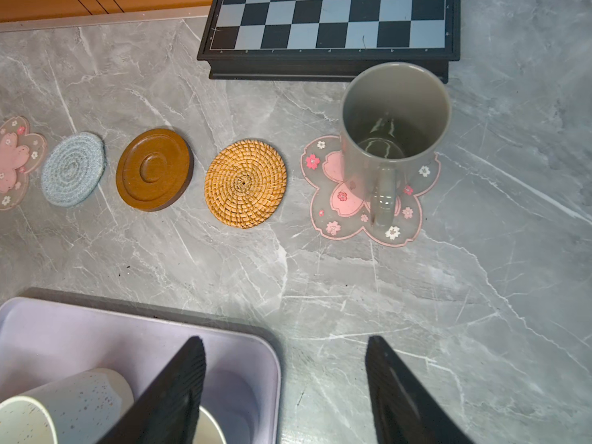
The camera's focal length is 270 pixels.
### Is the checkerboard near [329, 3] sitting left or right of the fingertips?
right

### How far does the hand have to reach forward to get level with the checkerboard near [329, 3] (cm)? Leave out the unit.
35

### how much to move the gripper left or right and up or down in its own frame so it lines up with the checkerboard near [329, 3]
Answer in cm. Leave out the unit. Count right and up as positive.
(+6, +14)

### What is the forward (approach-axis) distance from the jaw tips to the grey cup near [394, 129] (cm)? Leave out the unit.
21

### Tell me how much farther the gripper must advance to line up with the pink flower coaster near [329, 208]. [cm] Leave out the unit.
21

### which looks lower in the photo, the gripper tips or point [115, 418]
point [115, 418]

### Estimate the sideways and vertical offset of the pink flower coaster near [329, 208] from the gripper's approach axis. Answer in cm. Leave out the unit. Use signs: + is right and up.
(+5, -7)

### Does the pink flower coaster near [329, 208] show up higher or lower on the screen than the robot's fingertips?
higher

